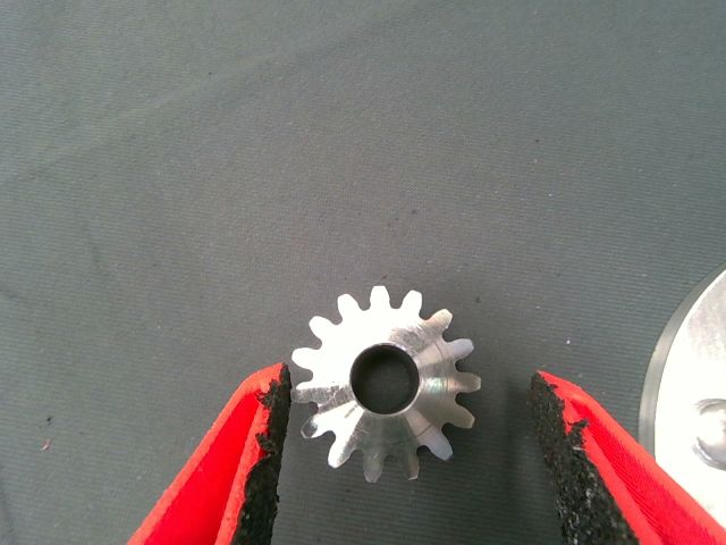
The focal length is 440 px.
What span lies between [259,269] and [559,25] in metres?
0.13

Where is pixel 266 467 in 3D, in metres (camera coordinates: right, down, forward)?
(-0.017, 0.031, 0.071)

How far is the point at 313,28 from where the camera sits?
149mm

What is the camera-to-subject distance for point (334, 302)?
124 millimetres

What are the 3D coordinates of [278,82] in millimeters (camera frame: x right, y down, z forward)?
(-30, -64, 144)

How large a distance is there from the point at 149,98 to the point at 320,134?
0.06 metres

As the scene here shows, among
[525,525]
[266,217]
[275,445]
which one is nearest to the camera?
[275,445]

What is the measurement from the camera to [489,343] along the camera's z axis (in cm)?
12.1

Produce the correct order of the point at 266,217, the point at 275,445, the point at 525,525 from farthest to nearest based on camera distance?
the point at 266,217
the point at 525,525
the point at 275,445

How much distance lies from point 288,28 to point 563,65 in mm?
93

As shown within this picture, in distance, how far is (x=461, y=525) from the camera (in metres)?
0.11

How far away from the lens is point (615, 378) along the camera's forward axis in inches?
4.71

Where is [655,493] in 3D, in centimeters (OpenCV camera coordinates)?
(4.2, 3.2, 6.5)

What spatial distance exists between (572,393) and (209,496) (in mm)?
71

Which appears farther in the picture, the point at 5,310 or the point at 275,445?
the point at 5,310

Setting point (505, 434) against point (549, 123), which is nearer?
point (505, 434)

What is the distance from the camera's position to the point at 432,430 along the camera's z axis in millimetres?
106

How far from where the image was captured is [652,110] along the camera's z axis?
0.455ft

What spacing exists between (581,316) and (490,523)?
0.198 feet

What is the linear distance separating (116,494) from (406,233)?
10.5 cm

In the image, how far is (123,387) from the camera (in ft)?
0.40

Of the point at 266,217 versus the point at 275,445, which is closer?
the point at 275,445

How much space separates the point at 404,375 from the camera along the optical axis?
0.381 feet
